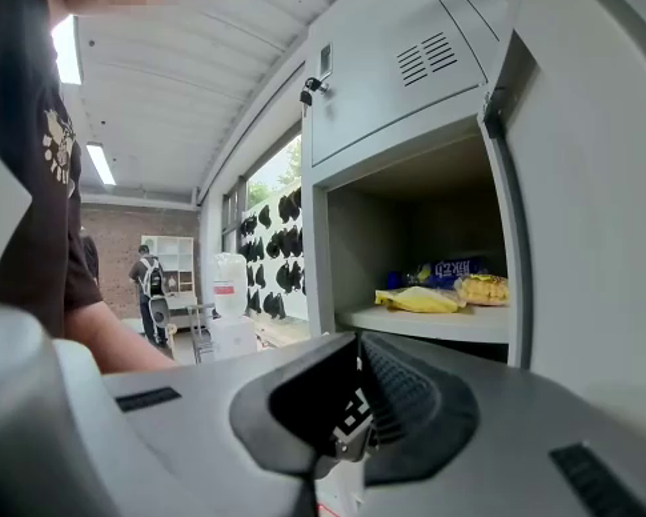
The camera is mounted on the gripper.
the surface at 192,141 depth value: 2.3 m
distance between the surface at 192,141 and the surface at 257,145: 1.1 m
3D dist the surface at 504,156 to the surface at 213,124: 2.8 m
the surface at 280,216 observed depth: 2.0 m
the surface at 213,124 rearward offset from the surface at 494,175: 1.9 m
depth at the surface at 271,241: 2.1 m
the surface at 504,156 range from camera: 0.1 m
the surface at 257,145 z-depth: 2.1 m
